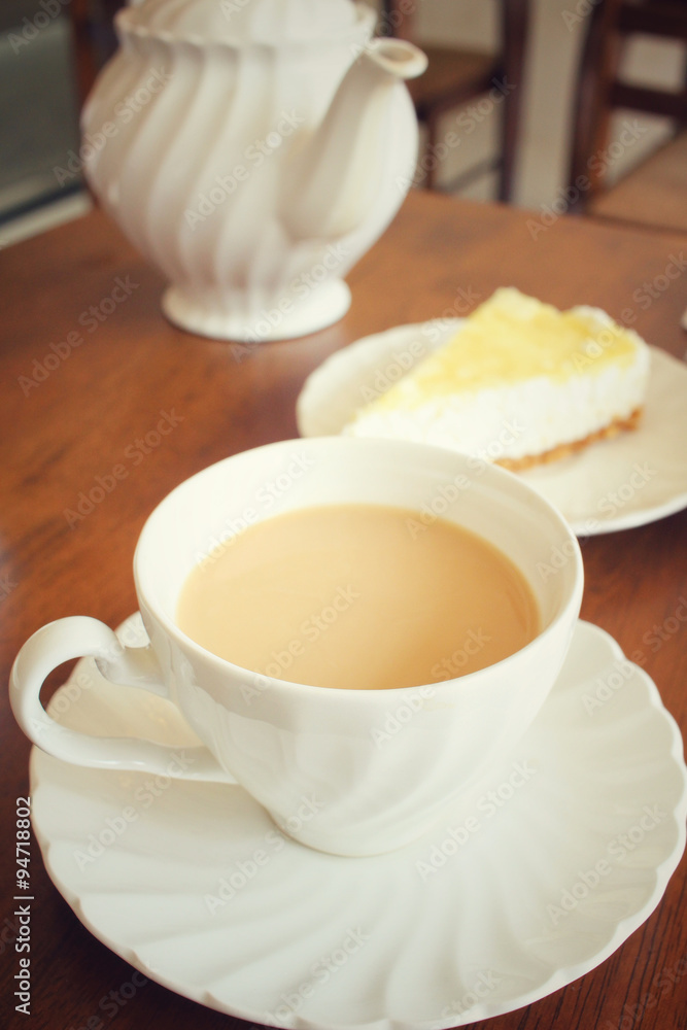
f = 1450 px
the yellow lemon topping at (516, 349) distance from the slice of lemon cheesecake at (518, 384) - 0.7 inches
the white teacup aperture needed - 3.2 inches
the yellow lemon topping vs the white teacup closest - the white teacup
